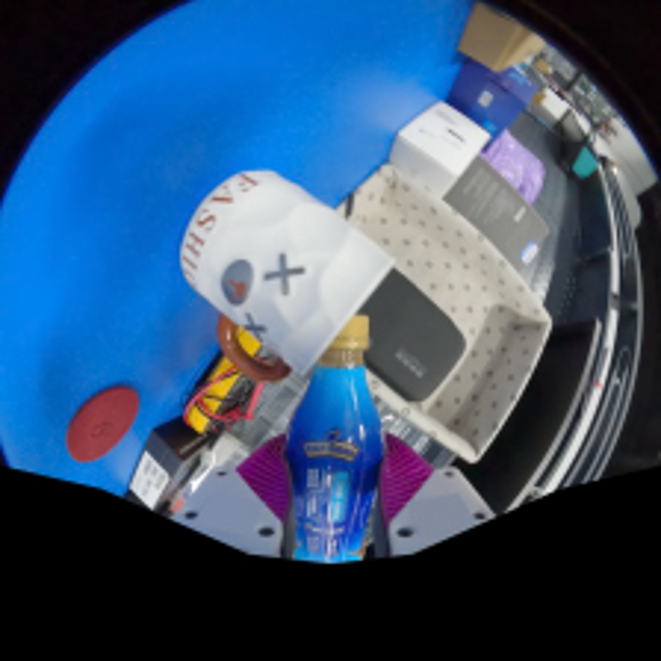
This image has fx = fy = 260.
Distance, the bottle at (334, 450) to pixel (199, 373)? ~219 mm
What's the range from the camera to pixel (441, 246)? The camera is 362 mm from pixel (441, 246).
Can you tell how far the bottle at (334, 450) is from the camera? Close to 105 mm.
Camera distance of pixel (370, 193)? 311 mm, roughly.
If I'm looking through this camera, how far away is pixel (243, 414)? It's roughly 312 mm from the lens.
